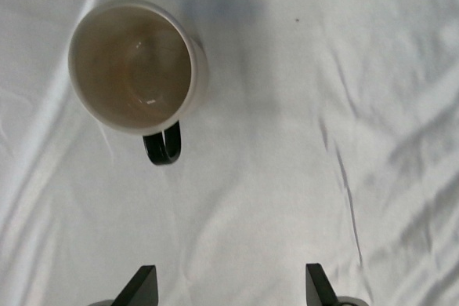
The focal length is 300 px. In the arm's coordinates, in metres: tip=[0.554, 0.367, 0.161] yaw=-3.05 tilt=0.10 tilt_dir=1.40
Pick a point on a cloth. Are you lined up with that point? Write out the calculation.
Cloth: at (341, 141)
Where the gripper would land: (243, 185)
Offset right in the picture ≈ 0.101 m
Offset up in the picture ≈ 0.047 m
Picture right, in the arm's axes = (cos(yaw), sin(yaw)) = (cos(-3.05), sin(-3.05)) = (-0.996, -0.091)
Picture up, in the arm's axes = (-sin(yaw), cos(yaw)) = (0.091, -0.996)
Move = offset right × picture right + offset up × picture up = 0.101 × (-0.996, -0.091) + 0.047 × (0.091, -0.996) = (-0.096, -0.056) m
New position = tip + move = (0.554, 0.367) + (-0.096, -0.056) = (0.458, 0.311) m
Length of the move = √((-0.096)² + (-0.056)²) = 0.111 m
Lined up (within 0.02 m)? 0.111 ≥ 0.02, so no
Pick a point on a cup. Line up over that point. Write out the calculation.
Cup: at (139, 71)
Where the gripper would land: (243, 185)
Offset right in the picture ≈ -0.101 m
Offset up in the picture ≈ 0.119 m
Picture right, in the arm's axes = (cos(yaw), sin(yaw)) = (cos(-3.05), sin(-3.05)) = (-0.996, -0.091)
Picture up, in the arm's axes = (-sin(yaw), cos(yaw)) = (0.091, -0.996)
Move = offset right × picture right + offset up × picture up = -0.101 × (-0.996, -0.091) + 0.119 × (0.091, -0.996) = (0.111, -0.109) m
New position = tip + move = (0.554, 0.367) + (0.111, -0.109) = (0.665, 0.258) m
Length of the move = √(0.111² + (-0.109)²) = 0.156 m
Lined up before moving (within 0.02 m)? 0.156 ≥ 0.02, so no
